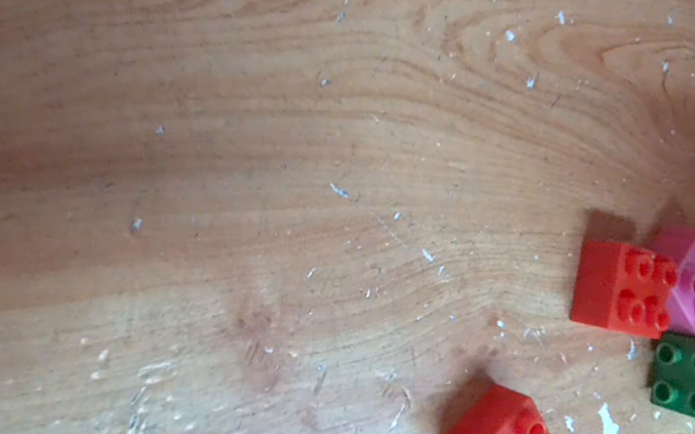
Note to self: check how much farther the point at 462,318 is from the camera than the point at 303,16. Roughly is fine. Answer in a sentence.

The extra depth of the point at 462,318 over the point at 303,16 is 1 inch.

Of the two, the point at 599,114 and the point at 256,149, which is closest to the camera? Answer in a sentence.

In this photo, of the point at 599,114 and the point at 256,149, the one closer to the camera is the point at 256,149.

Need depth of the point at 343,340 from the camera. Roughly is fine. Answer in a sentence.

In this image, the depth of the point at 343,340 is roughly 7 inches.

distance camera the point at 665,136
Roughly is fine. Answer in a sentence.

The point at 665,136 appears at a camera distance of 10 inches.

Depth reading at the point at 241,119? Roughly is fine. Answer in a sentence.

Measured from the camera, the point at 241,119 is 7 inches away.

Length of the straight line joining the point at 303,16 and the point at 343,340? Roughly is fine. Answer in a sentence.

Between the point at 303,16 and the point at 343,340, the distance is 4 inches.

